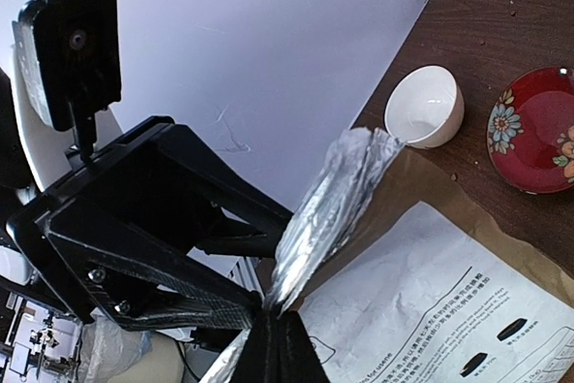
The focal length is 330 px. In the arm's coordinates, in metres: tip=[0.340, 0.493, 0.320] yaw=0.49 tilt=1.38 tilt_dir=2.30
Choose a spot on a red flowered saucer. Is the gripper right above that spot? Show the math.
Red flowered saucer: pixel (533, 118)
Spot straight below the gripper: (359, 339)
Error right in the picture ≈ 0.129 m
Error up in the picture ≈ 0.211 m
Picture right, in the arm's axes = (cos(yaw), sin(yaw)) = (cos(0.49), sin(0.49)) = (0.882, 0.471)
Picture up, in the arm's axes = (-sin(yaw), cos(yaw)) = (-0.471, 0.882)
Move = error right × picture right + error up × picture up = 0.129 × (0.882, 0.471) + 0.211 × (-0.471, 0.882) = (0.014, 0.247) m
Goal = tip + move = (0.340, 0.493) + (0.014, 0.247) = (0.354, 0.740) m
Distance to move = √(0.014² + 0.247²) = 0.247 m
Lined up (within 0.02 m)? 0.247 ≥ 0.02, so no
